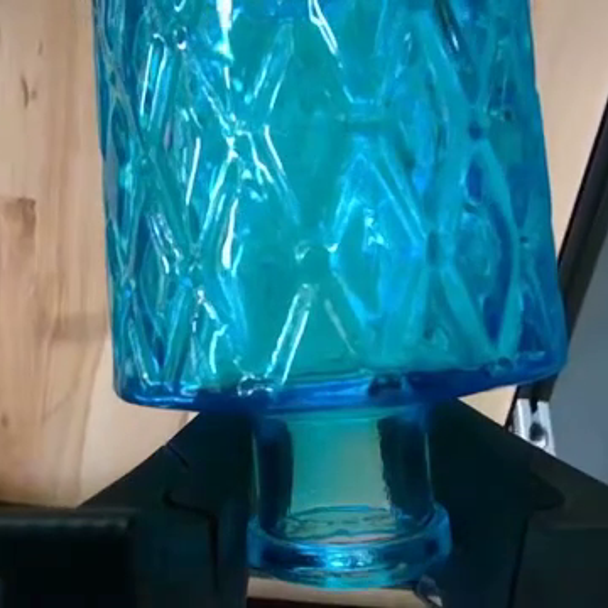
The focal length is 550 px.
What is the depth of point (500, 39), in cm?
7.4
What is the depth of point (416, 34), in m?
0.068
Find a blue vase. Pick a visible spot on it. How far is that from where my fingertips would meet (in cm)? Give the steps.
Where the fingertips would meet: at (341, 404), depth ≈ 11.0 cm
Blue vase: at (326, 191), depth ≈ 6.6 cm
Ahead = object depth - fingertip depth = 6.6 - 11.0 = -4.4 cm
Right of the fingertips ≈ -0.6 cm
Down from the fingertips ≈ -3.3 cm
Straight-line distance = sqrt(ahead^2 + right^2 + down^2) = sqrt((-4.4)^2 + (-0.6)^2 + (-3.3)^2) = 5.5 cm
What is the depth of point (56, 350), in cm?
29.5
